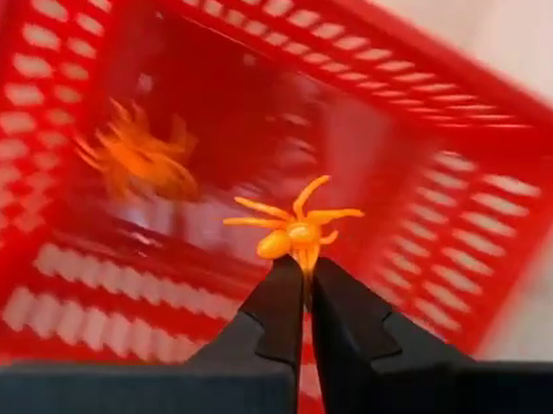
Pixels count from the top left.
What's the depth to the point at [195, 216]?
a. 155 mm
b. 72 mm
a
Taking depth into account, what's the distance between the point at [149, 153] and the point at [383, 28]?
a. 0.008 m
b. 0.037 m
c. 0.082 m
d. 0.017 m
c
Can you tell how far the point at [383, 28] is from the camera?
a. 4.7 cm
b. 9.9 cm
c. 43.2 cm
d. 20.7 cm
b
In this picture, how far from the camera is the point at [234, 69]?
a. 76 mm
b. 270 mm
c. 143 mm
c
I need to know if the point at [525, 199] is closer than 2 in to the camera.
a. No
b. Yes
a
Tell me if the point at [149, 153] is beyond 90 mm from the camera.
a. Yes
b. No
a
